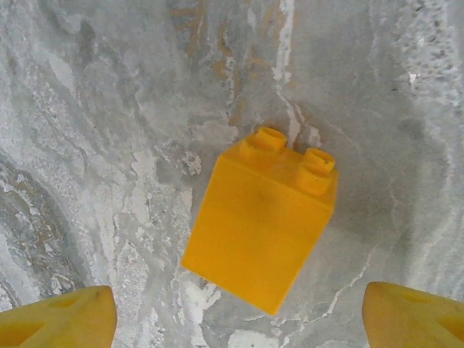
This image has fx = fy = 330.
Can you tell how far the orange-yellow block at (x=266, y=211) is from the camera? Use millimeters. It's 88 millimeters away.
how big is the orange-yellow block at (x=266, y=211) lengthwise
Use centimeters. I'd say 4.7 centimeters.
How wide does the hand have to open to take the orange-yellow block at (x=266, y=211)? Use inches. 1.3 inches
